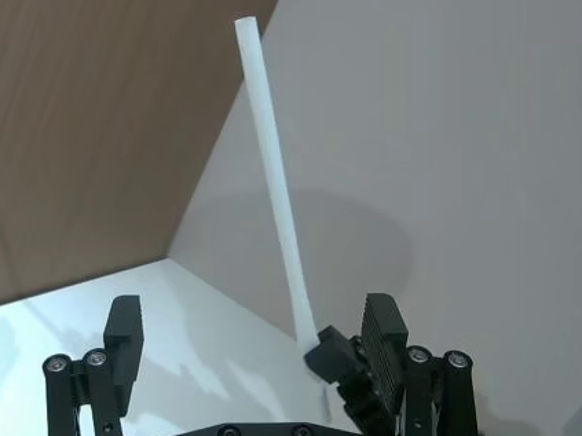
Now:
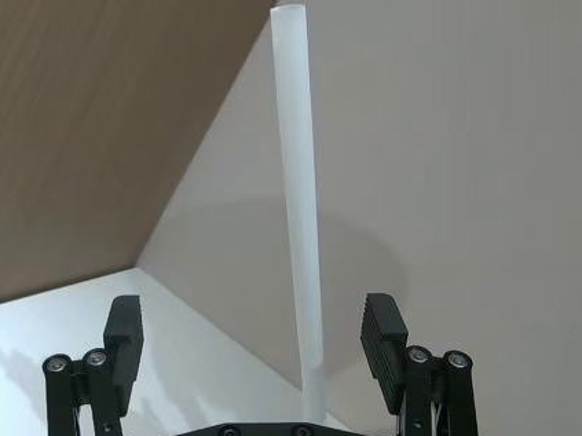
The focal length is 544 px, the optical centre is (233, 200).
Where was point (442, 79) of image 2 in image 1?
[431, 62]
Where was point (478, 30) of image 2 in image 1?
[460, 15]
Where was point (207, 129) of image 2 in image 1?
[223, 127]
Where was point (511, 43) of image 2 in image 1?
[491, 24]
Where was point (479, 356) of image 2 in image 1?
[487, 314]
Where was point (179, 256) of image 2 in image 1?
[206, 245]
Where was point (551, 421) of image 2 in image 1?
[558, 368]
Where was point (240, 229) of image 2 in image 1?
[259, 215]
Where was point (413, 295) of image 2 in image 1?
[422, 261]
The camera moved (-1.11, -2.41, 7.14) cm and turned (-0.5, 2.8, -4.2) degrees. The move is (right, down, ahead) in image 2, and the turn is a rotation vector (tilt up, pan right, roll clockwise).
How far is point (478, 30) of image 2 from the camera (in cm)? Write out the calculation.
In image 1: (460, 15)
Lens distortion: small
Without the rotation = (460, 15) rotated by (0.5, -2.8, 4.2) degrees = (443, 29)
Parallax in x = 443 − 478 = -35 px
Pixels from centre = 443 − 233 = 210 px
Depth = (focal length × move right − pixels from centre × move ahead) / parallax = (544 × (-1.11) − 210 × 7.14) / (-35) = (-603.84 − 1499.4) / (-35) = -2103.24 / (-35) = 60.1 cm
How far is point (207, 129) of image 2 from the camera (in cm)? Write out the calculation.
In image 1: (223, 127)
Lens distortion: small
Without the rotation = (223, 127) rotated by (0.5, -2.8, 4.2) degrees = (202, 121)
Parallax in y = 121 − 129 = -8 px, too small to triangulate
Depth by eye ≈ 77.3 cm
